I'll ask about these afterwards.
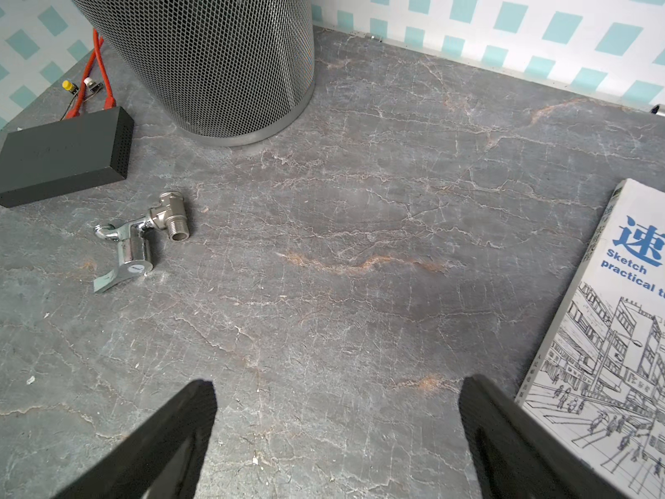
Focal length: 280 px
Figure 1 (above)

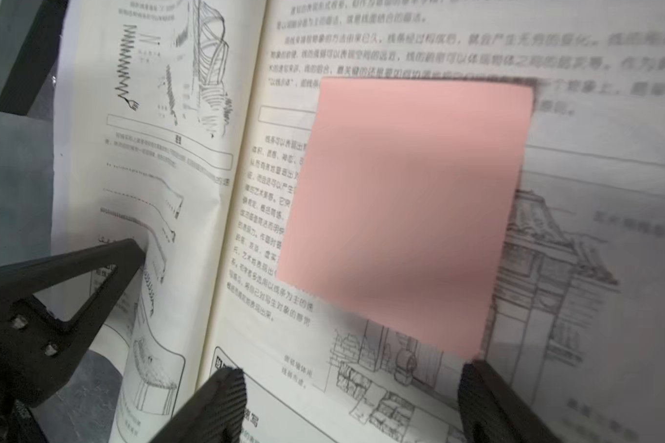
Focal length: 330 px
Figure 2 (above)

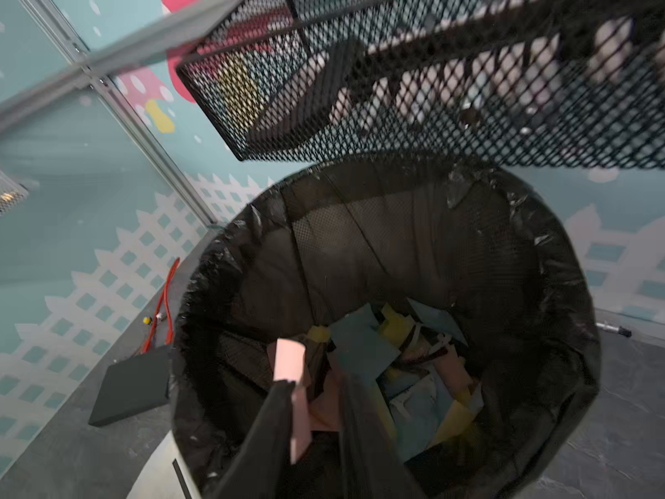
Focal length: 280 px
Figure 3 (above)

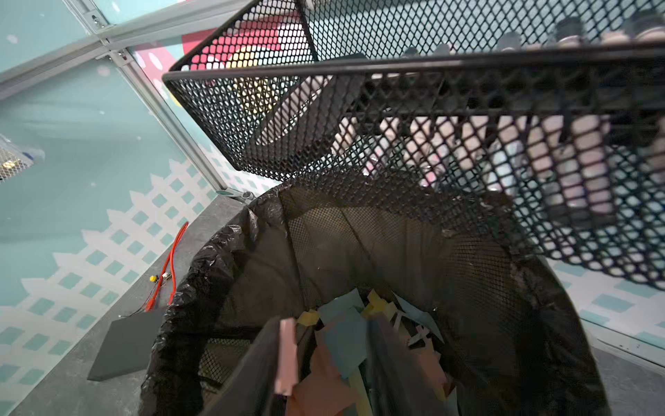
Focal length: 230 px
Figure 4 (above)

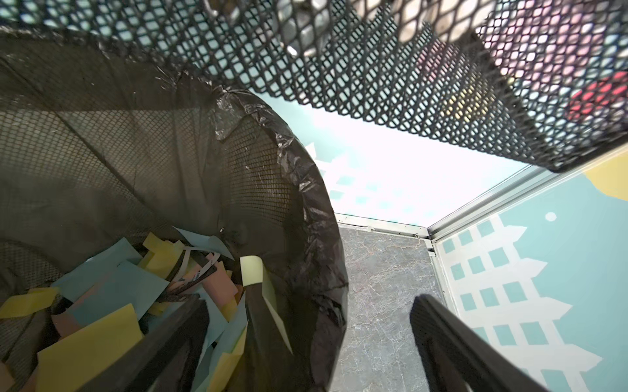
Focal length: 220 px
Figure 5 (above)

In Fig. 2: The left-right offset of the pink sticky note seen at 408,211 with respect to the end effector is 0.7 inches right.
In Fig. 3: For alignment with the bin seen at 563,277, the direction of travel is right.
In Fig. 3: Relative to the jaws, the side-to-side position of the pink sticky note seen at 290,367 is 0.4 inches left.
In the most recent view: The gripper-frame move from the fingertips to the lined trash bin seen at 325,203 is 0.3 inches right, 1.1 inches up and 1.7 inches forward.
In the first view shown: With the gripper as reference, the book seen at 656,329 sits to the right.
